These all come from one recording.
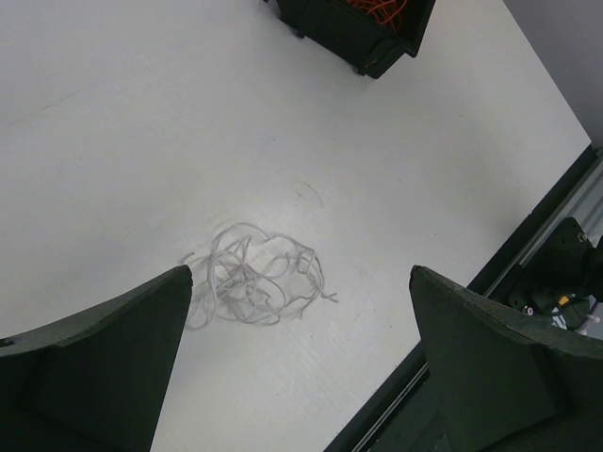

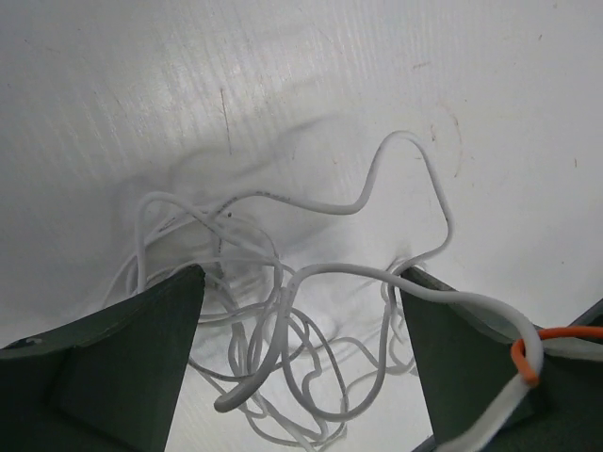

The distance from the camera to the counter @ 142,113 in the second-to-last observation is 374 mm.
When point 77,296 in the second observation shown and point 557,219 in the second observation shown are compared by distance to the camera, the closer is point 77,296 in the second observation shown.
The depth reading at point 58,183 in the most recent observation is 115 mm.
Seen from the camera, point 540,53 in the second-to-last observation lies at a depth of 644 mm.
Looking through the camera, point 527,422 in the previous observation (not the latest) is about 72 mm away.
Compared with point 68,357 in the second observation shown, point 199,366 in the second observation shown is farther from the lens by 97 mm.
